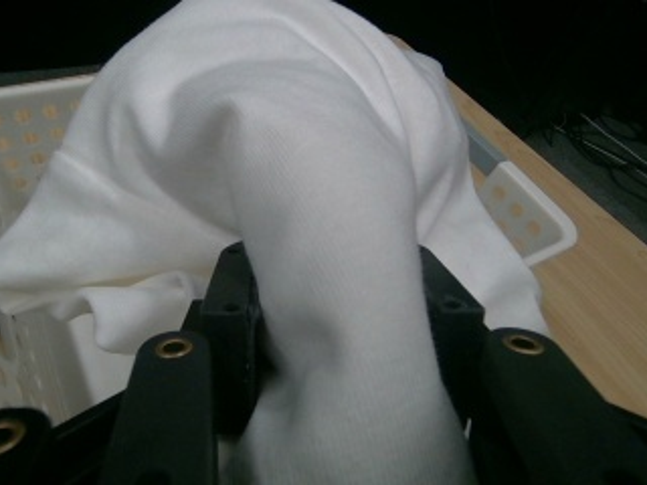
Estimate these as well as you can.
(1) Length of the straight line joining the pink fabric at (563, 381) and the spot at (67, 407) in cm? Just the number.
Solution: Not in the image
